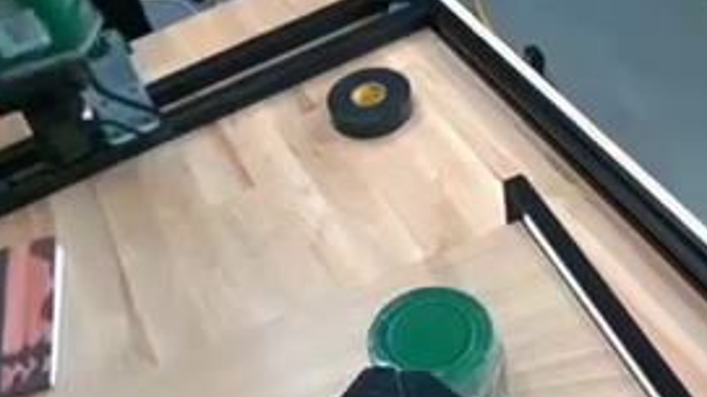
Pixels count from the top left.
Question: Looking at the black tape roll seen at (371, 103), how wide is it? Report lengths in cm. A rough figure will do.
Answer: 7 centimeters.

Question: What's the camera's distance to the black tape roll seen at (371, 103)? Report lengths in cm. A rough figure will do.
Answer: 76 centimeters.

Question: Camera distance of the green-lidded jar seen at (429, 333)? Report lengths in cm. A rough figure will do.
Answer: 30 centimeters.

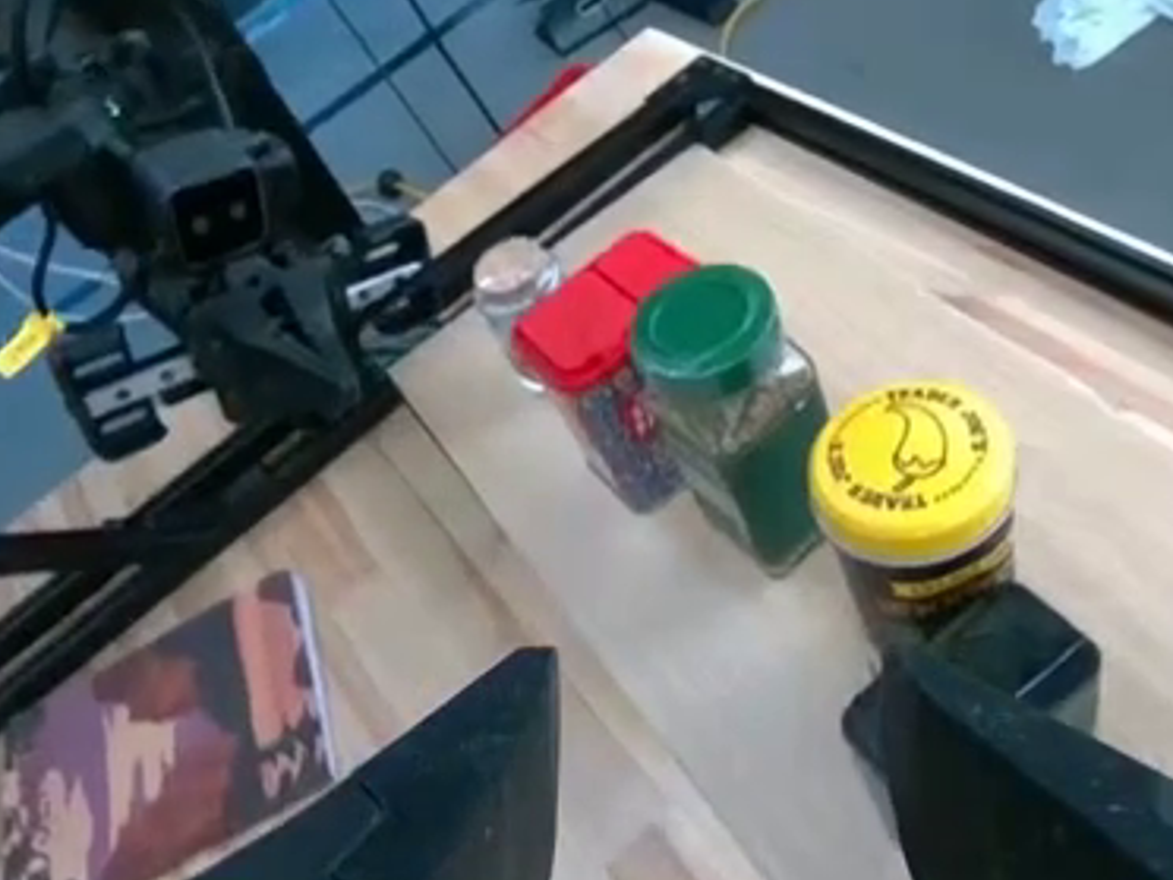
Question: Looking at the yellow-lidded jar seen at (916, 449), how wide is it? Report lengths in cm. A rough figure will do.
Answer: 5 centimeters.

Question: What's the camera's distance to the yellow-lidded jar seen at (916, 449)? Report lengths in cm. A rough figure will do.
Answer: 25 centimeters.

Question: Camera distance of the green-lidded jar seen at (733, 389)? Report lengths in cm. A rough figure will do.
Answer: 30 centimeters.

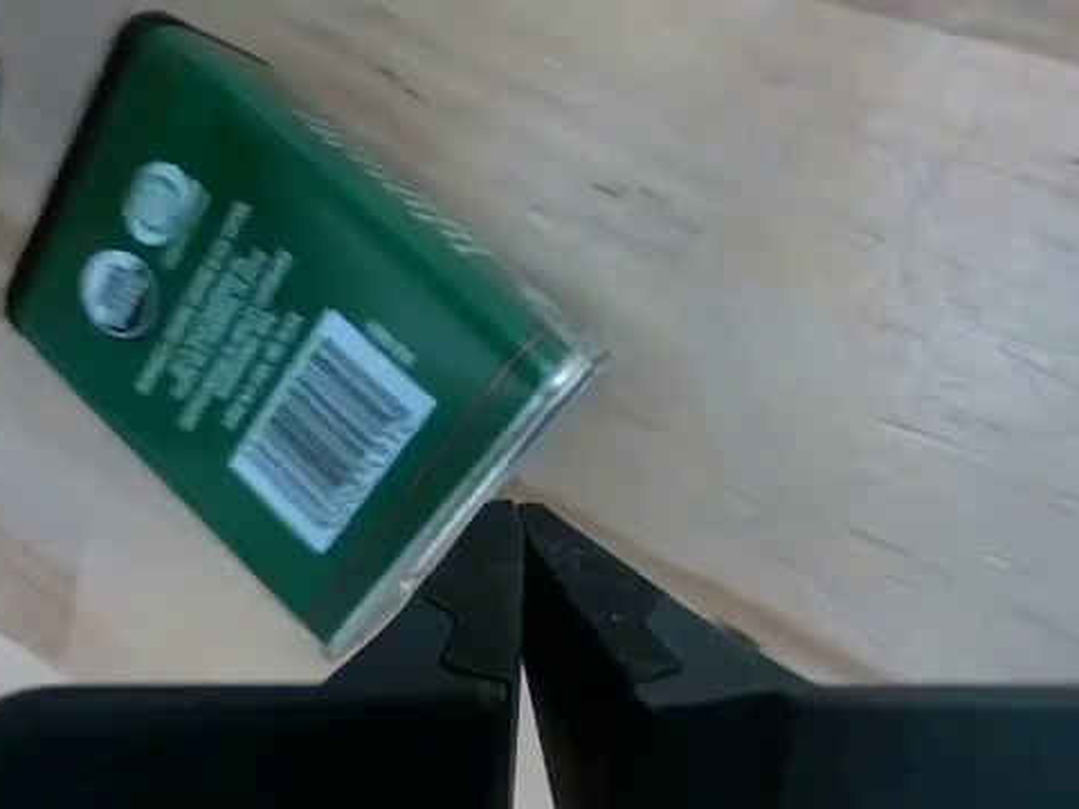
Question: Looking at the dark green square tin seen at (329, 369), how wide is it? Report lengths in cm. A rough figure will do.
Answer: 6 centimeters.

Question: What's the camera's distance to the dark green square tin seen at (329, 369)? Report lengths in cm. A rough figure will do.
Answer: 10 centimeters.

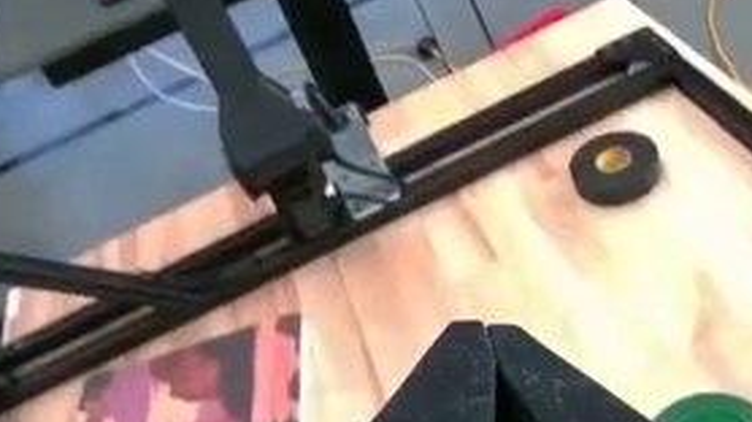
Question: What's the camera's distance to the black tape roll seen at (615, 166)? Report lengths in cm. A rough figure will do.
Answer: 77 centimeters.

